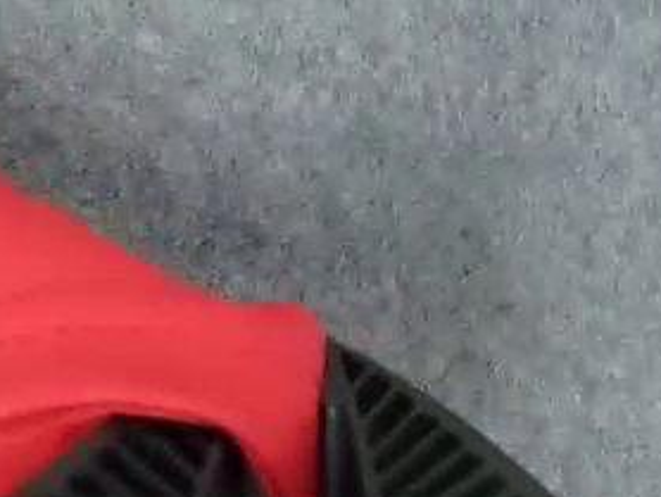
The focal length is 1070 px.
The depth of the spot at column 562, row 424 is 15.1 inches.
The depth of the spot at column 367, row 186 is 13.2 inches.
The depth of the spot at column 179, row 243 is 12.1 inches.
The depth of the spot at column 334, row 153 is 13.0 inches.
